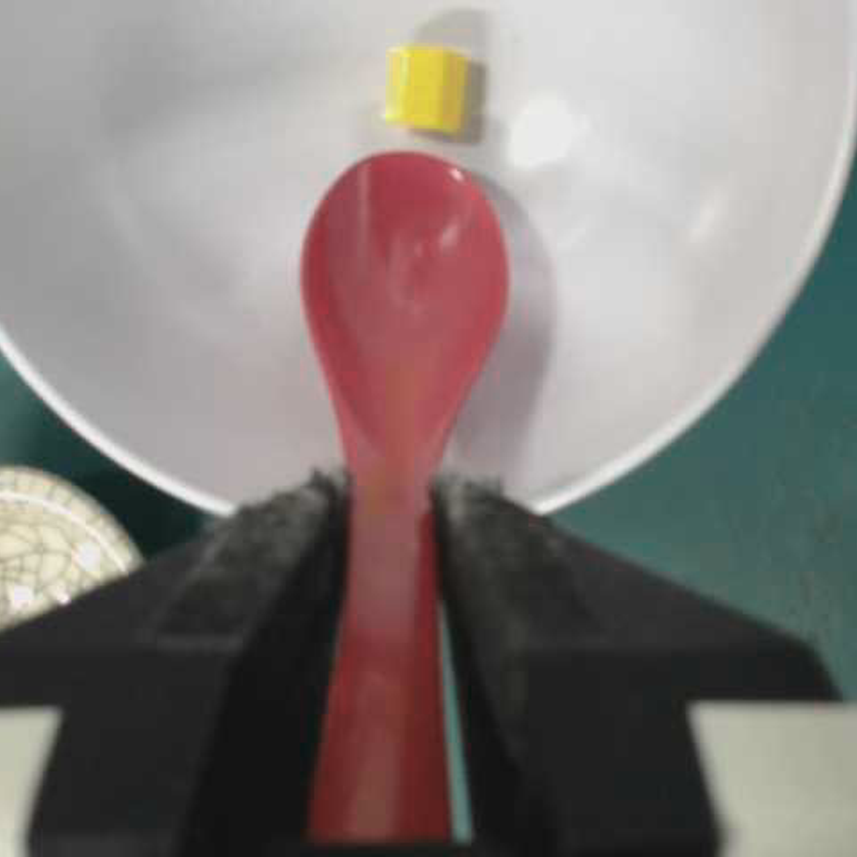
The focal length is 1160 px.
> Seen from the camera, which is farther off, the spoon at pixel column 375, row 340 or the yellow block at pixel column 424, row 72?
Farther: the yellow block
